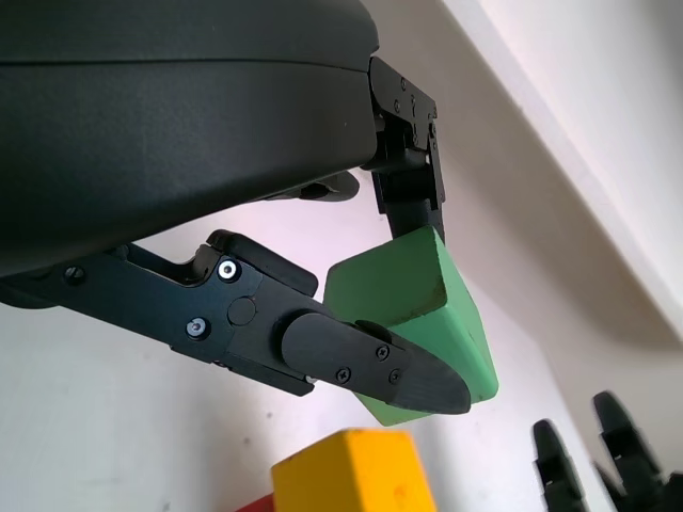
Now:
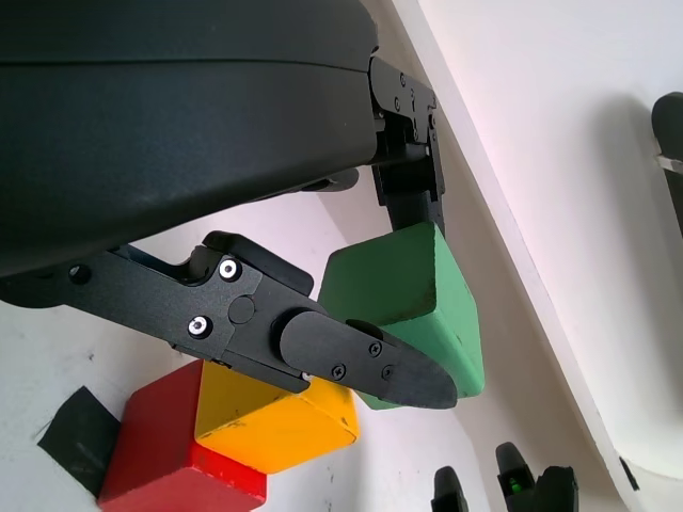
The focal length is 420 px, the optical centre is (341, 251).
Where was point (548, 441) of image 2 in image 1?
[630, 317]
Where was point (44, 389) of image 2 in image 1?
out of view
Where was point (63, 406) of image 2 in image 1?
out of view
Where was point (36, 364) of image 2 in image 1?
out of view
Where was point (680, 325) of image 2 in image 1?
out of view
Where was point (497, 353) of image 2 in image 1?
[565, 250]
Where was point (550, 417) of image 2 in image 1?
[630, 296]
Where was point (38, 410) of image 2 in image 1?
out of view
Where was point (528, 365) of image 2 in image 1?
[601, 254]
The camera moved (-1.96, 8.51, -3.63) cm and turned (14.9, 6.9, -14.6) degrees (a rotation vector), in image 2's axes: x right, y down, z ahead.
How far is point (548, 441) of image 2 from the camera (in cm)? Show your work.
Match in image 1: (630, 317)
Lens distortion: small
With the camera's turn undone = (630, 317) rotated by (-14.9, -6.9, 14.6) degrees = (545, 495)
Parallax in y = 495 - 441 = 54 px
Pixels from centre = 495 - 251 = 244 px
Depth = (focal length * move down - pixels from centre * move ahead) / parallax = (420 * 8.51 - 244 * (-3.63)) / 54 = (3574.2 - (-885.72)) / 54 = 4459.92 / 54 = 82.6 cm
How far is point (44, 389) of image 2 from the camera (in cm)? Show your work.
Match in image 1: out of view, so can't triangulate
Estimated depth ~ 15.8 cm
